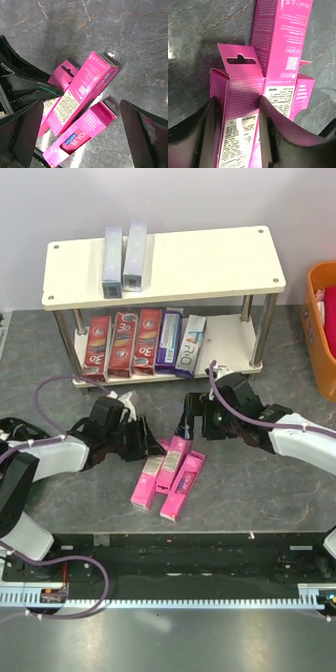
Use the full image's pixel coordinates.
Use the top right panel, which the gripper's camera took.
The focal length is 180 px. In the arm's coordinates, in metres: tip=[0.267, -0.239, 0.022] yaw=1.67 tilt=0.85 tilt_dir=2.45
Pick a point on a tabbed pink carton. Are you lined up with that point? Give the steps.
Tabbed pink carton: at (237, 82)
Spot straight below the gripper: (237, 101)
Offset right in the picture ≈ -0.010 m
Offset up in the picture ≈ 0.022 m
Picture right, in the arm's axes = (cos(yaw), sin(yaw)) = (cos(1.67), sin(1.67)) = (-0.099, 0.995)
Picture up, in the arm's axes = (-sin(yaw), cos(yaw)) = (-0.995, -0.099)
Move = offset right × picture right + offset up × picture up = -0.010 × (-0.099, 0.995) + 0.022 × (-0.995, -0.099) = (-0.021, -0.012) m
Goal = tip + move = (0.267, -0.239) + (-0.021, -0.012) = (0.246, -0.251) m
Length of the move = √((-0.021)² + (-0.012)²) = 0.024 m
Lined up (within 0.02 m)? 0.024 ≥ 0.02, so no
